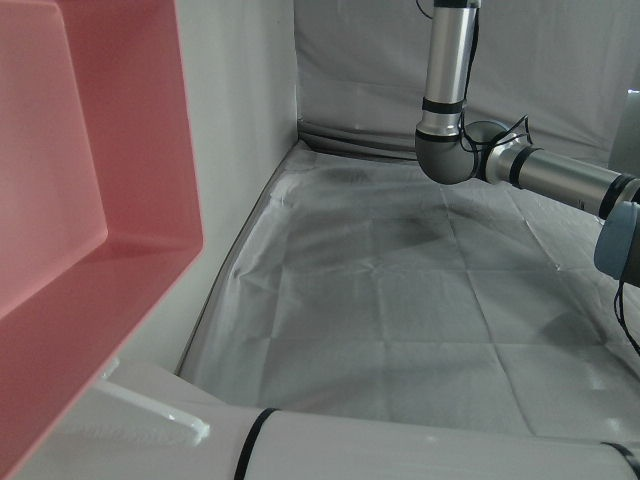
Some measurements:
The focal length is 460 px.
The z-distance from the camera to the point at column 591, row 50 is 1233 millimetres.
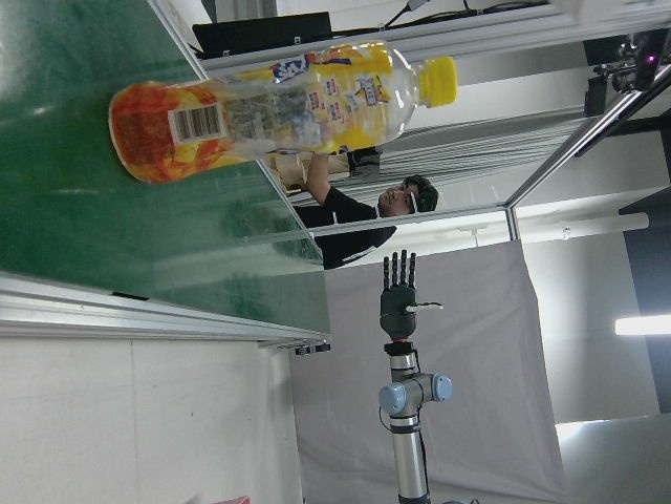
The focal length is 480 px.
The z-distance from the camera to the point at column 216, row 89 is 305 millimetres.
